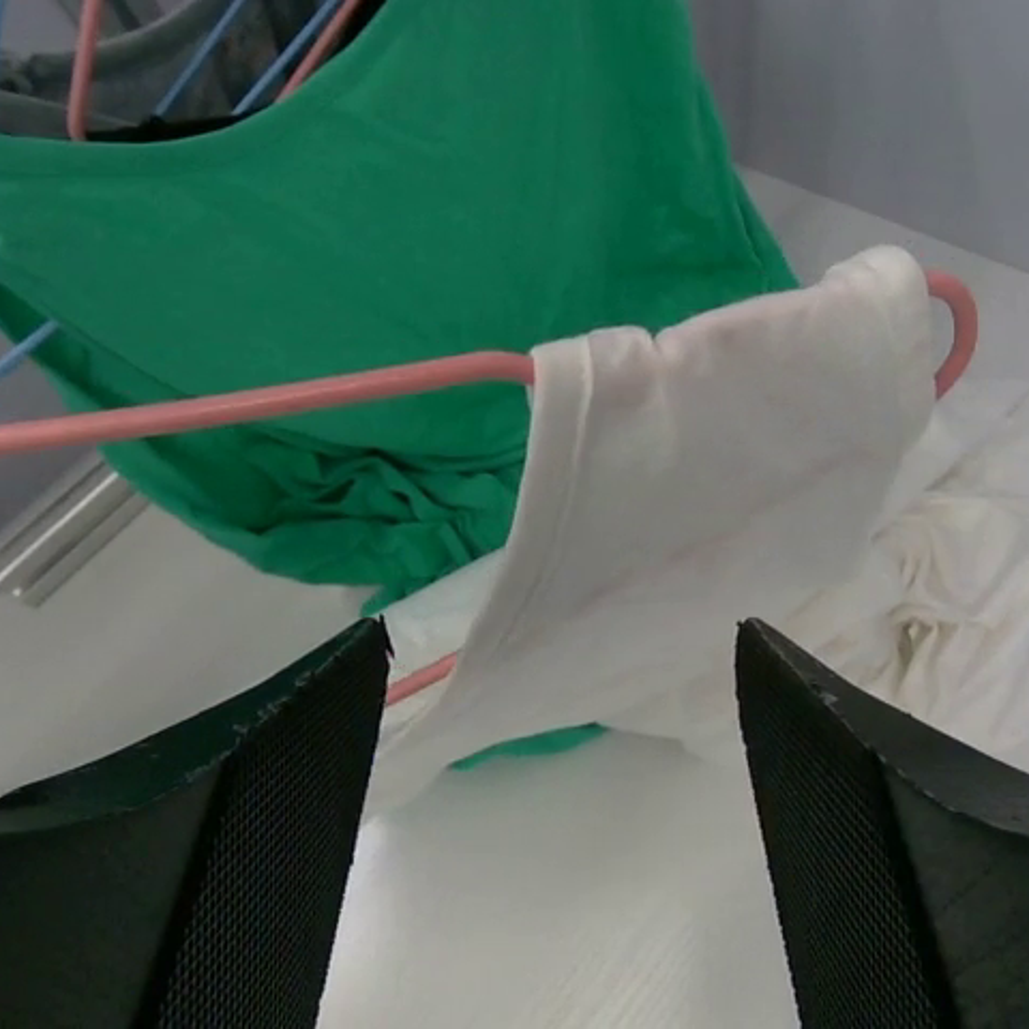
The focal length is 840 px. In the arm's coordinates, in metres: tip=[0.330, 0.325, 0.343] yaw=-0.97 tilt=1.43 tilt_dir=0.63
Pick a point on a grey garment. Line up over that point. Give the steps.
Grey garment: pixel (140, 63)
Where the gripper would land: (674, 899)
Error right in the image ≈ -0.175 m
Error up in the image ≈ 0.265 m
Image right, in the arm's axes = (cos(yaw), sin(yaw)) = (cos(-0.97), sin(-0.97)) = (0.565, -0.825)
Image up, in the arm's axes = (-sin(yaw), cos(yaw)) = (0.825, 0.565)
Move = error right × image right + error up × image up = -0.175 × (0.565, -0.825) + 0.265 × (0.825, 0.565) = (0.120, 0.294) m
Goal = tip + move = (0.330, 0.325) + (0.120, 0.294) = (0.450, 0.619) m
Distance to move = √(0.120² + 0.294²) = 0.318 m
Lined up to begin with (within 0.02 m)? 0.318 ≥ 0.02, so no
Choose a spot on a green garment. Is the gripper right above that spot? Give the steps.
Green garment: pixel (502, 176)
Where the gripper would land: (674, 899)
Error right in the image ≈ -0.046 m
Error up in the image ≈ 0.269 m
Image right, in the arm's axes = (cos(yaw), sin(yaw)) = (cos(-0.97), sin(-0.97)) = (0.565, -0.825)
Image up, in the arm's axes = (-sin(yaw), cos(yaw)) = (0.825, 0.565)
Move = error right × image right + error up × image up = -0.046 × (0.565, -0.825) + 0.269 × (0.825, 0.565) = (0.196, 0.190) m
Goal = tip + move = (0.330, 0.325) + (0.196, 0.190) = (0.526, 0.515) m
Distance to move = √(0.196² + 0.190²) = 0.273 m
Lined up (within 0.02 m)? 0.273 ≥ 0.02, so no
